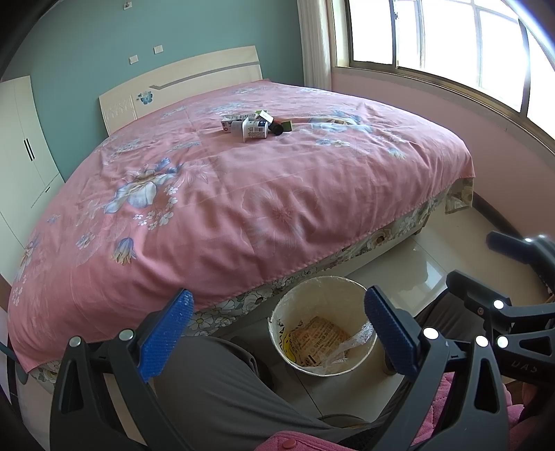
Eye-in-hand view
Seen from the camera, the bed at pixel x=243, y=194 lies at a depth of 14.1 inches.
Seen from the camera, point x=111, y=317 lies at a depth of 10.4 inches.
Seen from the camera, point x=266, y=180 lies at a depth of 14.7 inches.
